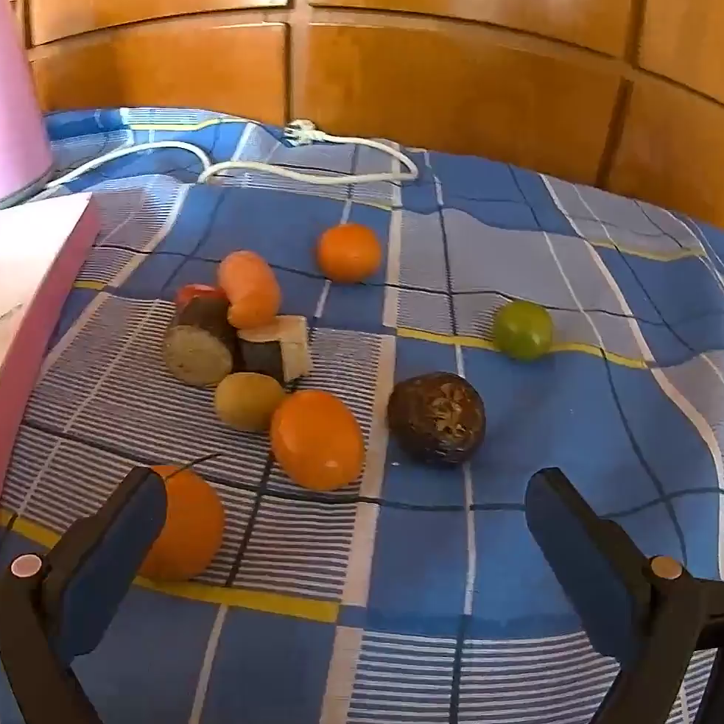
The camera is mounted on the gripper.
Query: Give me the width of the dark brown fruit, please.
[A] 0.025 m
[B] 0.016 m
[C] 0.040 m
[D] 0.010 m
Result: C
